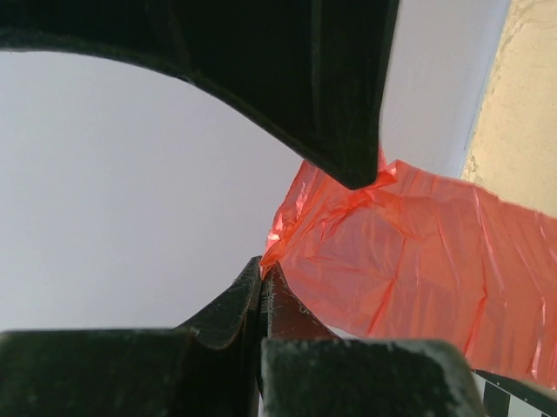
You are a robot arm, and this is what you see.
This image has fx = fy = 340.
> What's the camera depth reading for pixel column 176, row 292?
56.9 centimeters
> Which is the more faraway one, pixel column 200, row 122 or pixel column 365, row 144?
pixel column 200, row 122
> is pixel column 173, row 22 more distant from the lens than pixel column 440, row 78
(yes/no)
no
> What depth does the camera see pixel column 338, row 116 at?
10.9 centimeters
